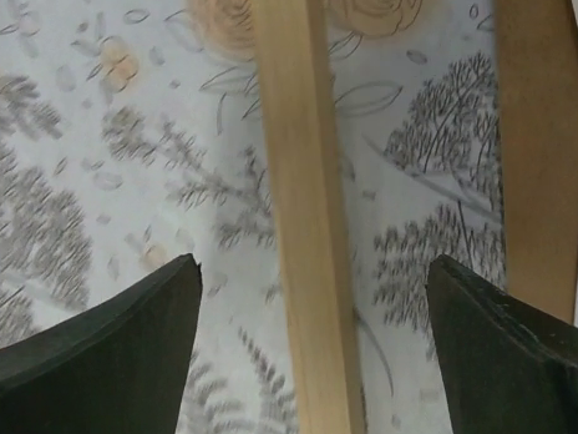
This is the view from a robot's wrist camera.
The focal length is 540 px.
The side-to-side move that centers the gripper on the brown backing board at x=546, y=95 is 61 mm to the right.
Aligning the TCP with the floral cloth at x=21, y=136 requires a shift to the left.
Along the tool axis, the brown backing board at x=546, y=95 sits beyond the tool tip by 29 mm.
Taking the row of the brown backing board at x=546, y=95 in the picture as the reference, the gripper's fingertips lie below it.
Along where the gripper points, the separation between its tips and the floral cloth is 64 mm.
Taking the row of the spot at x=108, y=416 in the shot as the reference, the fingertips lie above it.
